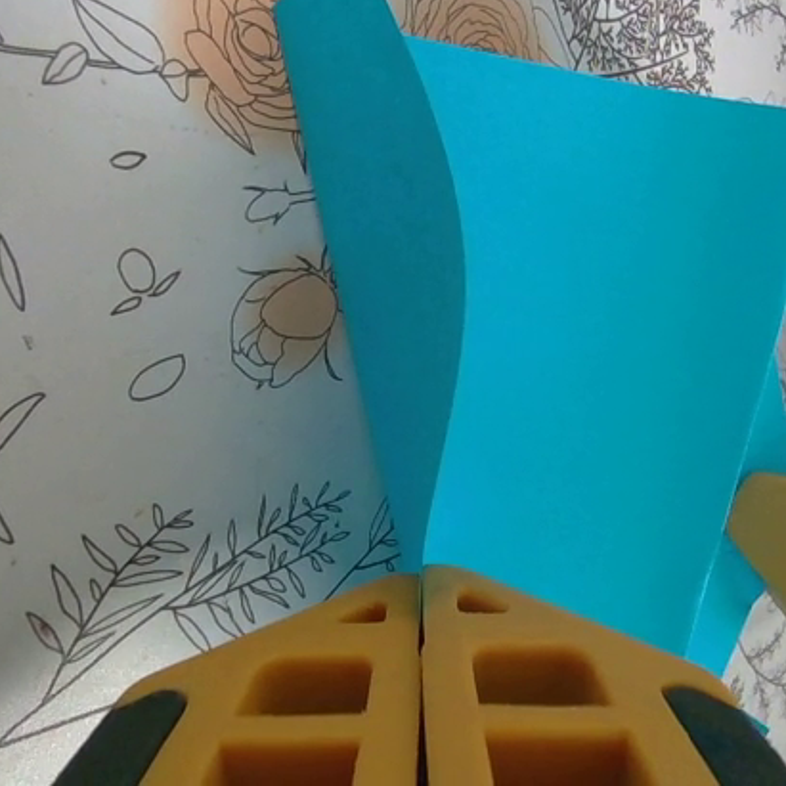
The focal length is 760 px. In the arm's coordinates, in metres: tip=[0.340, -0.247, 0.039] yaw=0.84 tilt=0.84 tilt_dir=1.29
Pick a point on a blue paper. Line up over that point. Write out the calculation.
Blue paper: at (565, 249)
Going straight down, the gripper lands at: (287, 544)
Error right in the picture ≈ 0.022 m
Error up in the picture ≈ 0.044 m
Picture right, in the arm's axes = (cos(yaw), sin(yaw)) = (cos(0.84), sin(0.84)) = (0.667, 0.745)
Picture up, in the arm's axes = (-sin(yaw), cos(yaw)) = (-0.745, 0.667)
Move = error right × picture right + error up × picture up = 0.022 × (0.667, 0.745) + 0.044 × (-0.745, 0.667) = (-0.018, 0.046) m
Target = tip + move = (0.340, -0.247) + (-0.018, 0.046) = (0.322, -0.201) m
Length of the move = √((-0.018)² + 0.046²) = 0.049 m
Already lined up (within 0.02 m)? 0.049 ≥ 0.02, so no
